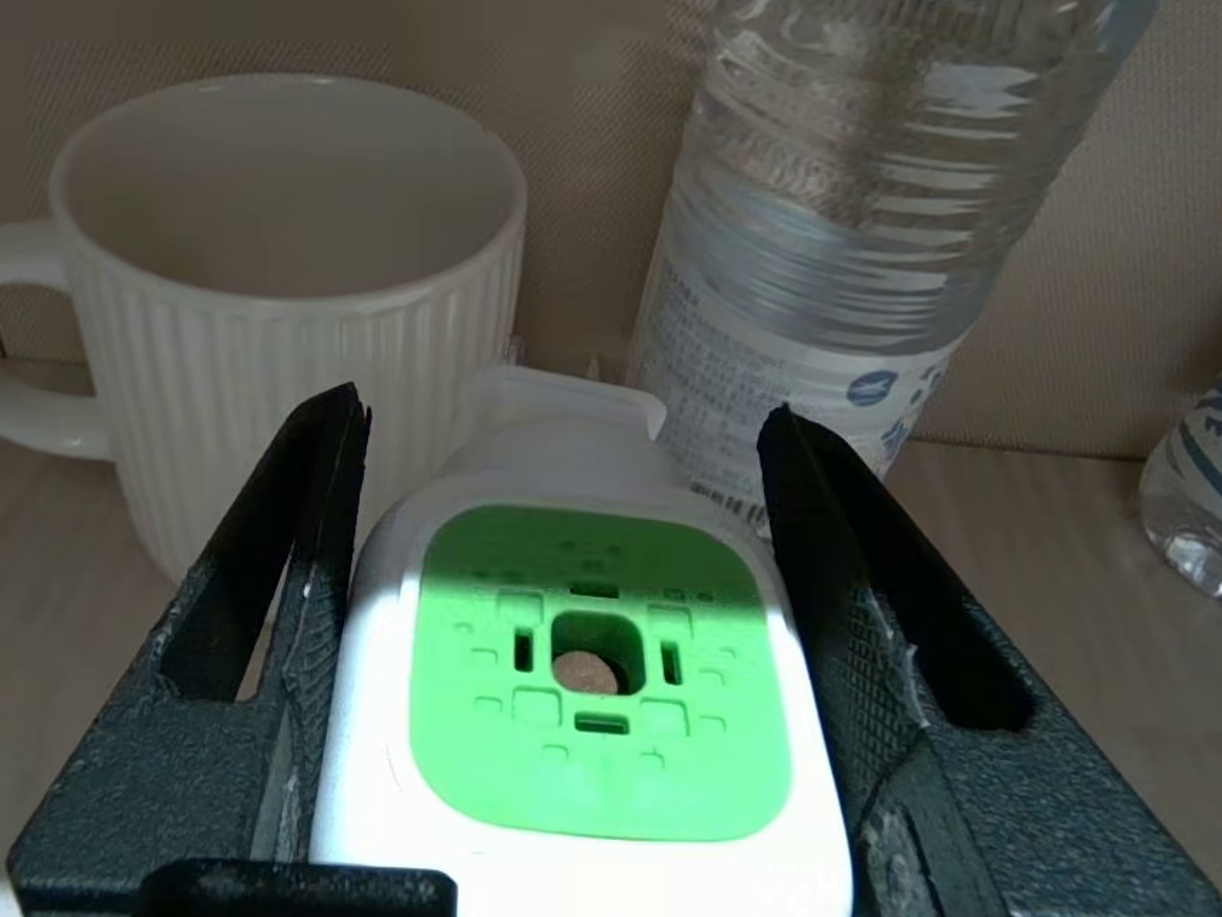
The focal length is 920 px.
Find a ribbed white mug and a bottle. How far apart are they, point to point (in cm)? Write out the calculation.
Ribbed white mug: pixel (276, 243), depth ~ 22.4 cm
Bottle: pixel (911, 67), depth ~ 14.6 cm
Difference across the image ~ 11.9 cm
Depth difference = 22.4 - 14.6 = 7.8 cm
Straight-line distance = sqrt(difference across the image**2 + depth difference**2) = sqrt(11.9**2 + 7.8**2) = 14.2 cm
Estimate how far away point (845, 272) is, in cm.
17.2
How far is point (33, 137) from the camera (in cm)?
21.9
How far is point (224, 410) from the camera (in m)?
0.179
